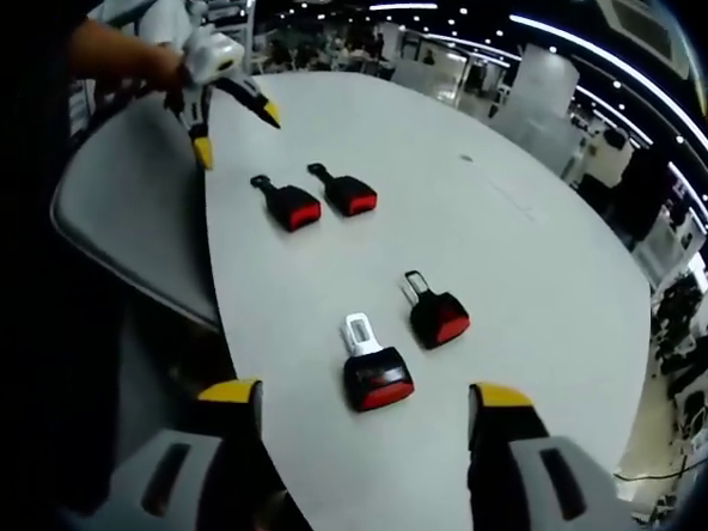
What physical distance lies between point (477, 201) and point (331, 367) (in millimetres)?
408

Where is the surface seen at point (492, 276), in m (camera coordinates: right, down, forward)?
(0.191, 0.014, 0.311)

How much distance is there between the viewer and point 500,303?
28.4cm

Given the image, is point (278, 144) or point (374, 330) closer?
point (374, 330)

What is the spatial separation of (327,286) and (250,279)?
8.5cm

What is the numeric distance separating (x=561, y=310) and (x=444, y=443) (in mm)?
286

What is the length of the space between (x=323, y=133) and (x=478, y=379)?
58.2 centimetres

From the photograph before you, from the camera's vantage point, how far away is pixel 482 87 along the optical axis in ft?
11.29

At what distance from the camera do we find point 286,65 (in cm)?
357.5

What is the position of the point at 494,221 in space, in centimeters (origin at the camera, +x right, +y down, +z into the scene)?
(25.4, -8.1, 40.3)

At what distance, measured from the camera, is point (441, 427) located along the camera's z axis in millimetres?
184

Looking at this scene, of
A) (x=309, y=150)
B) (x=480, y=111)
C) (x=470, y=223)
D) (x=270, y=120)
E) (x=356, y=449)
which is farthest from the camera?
(x=480, y=111)

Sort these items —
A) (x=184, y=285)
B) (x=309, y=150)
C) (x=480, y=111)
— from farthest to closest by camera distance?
1. (x=480, y=111)
2. (x=309, y=150)
3. (x=184, y=285)

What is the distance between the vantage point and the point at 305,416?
0.18m

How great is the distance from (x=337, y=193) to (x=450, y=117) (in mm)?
899

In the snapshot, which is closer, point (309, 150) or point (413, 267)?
point (413, 267)

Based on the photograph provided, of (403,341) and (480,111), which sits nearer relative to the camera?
(403,341)

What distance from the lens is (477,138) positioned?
2.527 feet

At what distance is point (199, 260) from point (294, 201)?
0.14 metres

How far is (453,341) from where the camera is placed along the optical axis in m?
0.24

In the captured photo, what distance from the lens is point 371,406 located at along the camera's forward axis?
0.590 ft

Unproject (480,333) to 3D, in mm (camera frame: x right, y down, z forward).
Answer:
(143, 75, 253)

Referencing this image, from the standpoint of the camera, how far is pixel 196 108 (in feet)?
0.78
